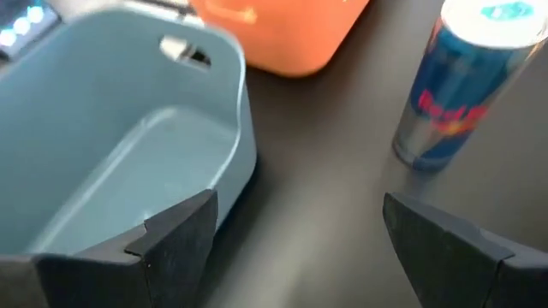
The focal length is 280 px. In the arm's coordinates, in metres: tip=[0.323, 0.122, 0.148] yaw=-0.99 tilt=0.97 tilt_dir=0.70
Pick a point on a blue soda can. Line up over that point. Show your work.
Blue soda can: at (490, 32)
Where the gripper would land: (319, 277)
Offset right in the picture ~ 0.100 m
Offset up in the picture ~ 0.083 m
Picture right, in the arm's axes = (cos(yaw), sin(yaw)) = (cos(-0.99), sin(-0.99)) = (0.549, -0.836)
Picture up, in the arm's axes = (-sin(yaw), cos(yaw)) = (0.836, 0.549)
Move = offset right * picture right + offset up * picture up = 0.100 * (0.549, -0.836) + 0.083 * (0.836, 0.549) = (0.124, -0.038) m
Goal = tip + move = (0.323, 0.122) + (0.124, -0.038) = (0.447, 0.084) m
Distance to move = sqrt(0.124**2 + (-0.038)**2) = 0.130 m
Lined up before moving (within 0.02 m)? 0.130 >= 0.02, so no
